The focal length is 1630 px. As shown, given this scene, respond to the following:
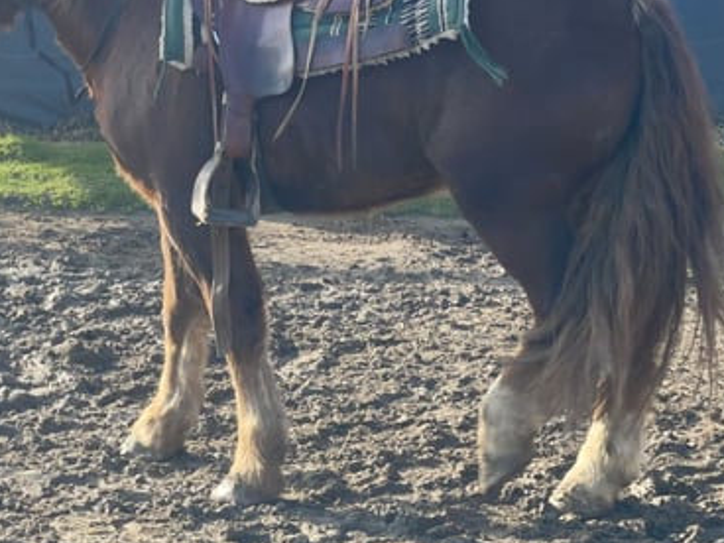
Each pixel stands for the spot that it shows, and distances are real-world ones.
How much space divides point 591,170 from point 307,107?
32.5 inches

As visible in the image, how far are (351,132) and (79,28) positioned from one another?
1.07 m

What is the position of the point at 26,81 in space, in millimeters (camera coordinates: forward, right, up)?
(10160, -2111, 1194)

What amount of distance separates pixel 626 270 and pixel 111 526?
1570 mm

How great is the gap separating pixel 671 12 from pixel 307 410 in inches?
74.0

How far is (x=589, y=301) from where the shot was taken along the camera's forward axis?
4333 mm

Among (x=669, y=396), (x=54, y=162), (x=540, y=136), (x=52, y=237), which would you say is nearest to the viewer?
(x=540, y=136)

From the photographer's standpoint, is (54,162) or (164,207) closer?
(164,207)

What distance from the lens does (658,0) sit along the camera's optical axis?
4.47 m

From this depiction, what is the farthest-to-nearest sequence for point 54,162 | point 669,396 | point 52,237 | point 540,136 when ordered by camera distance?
point 54,162
point 52,237
point 669,396
point 540,136

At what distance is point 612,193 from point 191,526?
147 cm

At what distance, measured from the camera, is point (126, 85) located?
194 inches

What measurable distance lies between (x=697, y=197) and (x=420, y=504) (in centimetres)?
117

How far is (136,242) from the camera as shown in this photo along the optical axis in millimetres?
7566

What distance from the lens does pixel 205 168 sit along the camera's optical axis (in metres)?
4.71

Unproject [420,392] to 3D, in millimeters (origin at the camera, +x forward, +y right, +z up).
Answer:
(5700, 200, -418)

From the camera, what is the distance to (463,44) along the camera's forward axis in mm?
4392

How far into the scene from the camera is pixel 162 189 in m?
4.87

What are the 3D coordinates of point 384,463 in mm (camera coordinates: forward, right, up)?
(5035, 68, -586)

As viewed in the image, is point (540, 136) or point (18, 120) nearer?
point (540, 136)

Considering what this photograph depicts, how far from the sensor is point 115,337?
245 inches

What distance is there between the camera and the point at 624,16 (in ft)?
14.4
